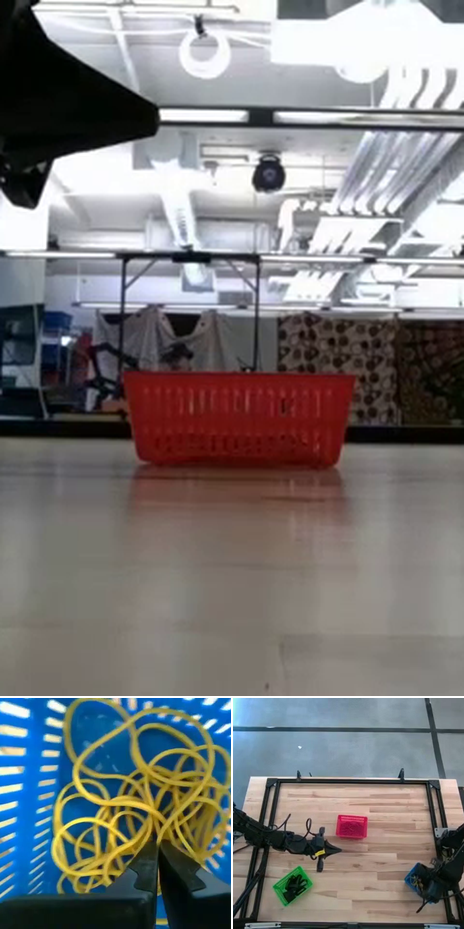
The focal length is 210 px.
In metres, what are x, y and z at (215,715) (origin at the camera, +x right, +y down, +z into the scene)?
(0.044, -0.043, 0.086)

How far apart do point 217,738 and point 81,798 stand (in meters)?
0.076

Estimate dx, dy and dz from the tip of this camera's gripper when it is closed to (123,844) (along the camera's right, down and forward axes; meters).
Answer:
(-0.019, -0.002, 0.003)

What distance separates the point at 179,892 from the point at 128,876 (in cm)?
1.7

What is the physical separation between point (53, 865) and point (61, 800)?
0.133 ft

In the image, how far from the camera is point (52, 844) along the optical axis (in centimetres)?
12.3

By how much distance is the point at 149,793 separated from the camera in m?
0.104

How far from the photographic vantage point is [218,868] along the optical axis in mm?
100

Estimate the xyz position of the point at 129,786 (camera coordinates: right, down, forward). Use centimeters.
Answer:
(0.8, -1.4, 11.0)

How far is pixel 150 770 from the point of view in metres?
0.101

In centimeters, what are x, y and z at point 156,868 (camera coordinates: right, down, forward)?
(1.5, 2.0, 7.3)

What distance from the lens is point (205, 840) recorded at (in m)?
0.106

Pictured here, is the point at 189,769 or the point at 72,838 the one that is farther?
the point at 72,838

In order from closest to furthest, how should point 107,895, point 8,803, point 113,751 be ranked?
point 107,895
point 8,803
point 113,751

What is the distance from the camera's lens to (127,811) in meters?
0.110

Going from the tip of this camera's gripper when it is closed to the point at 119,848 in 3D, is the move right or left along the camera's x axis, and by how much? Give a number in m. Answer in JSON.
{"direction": "left", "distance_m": 0.021}

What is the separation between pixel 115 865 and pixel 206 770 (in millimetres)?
69

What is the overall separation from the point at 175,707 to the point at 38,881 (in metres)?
0.116

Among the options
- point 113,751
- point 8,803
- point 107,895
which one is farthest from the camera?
point 113,751

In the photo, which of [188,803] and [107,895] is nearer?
[107,895]

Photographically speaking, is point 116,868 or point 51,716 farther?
point 116,868

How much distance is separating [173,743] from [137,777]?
0.080 feet

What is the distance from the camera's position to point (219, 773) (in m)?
0.102

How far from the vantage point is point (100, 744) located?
4.18 inches

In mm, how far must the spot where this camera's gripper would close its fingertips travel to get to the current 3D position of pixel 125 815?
26

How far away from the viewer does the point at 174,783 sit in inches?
3.93

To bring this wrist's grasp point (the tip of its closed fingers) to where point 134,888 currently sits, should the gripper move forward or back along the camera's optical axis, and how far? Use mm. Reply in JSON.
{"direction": "back", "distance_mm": 48}
